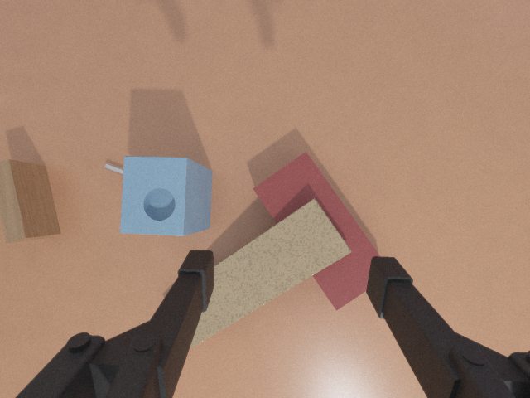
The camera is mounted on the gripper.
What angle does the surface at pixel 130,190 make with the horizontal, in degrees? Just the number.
0
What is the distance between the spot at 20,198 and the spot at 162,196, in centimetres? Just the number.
15.6
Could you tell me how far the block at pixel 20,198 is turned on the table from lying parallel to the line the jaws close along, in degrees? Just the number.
74
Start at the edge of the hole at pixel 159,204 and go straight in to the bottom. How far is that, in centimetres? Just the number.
1.0
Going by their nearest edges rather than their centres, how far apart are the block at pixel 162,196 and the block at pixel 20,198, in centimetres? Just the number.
11.4
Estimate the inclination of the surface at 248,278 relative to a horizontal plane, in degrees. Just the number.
12
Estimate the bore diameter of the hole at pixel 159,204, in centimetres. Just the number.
2.5
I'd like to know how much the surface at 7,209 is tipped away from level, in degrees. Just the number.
0
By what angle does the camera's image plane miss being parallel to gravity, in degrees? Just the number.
86
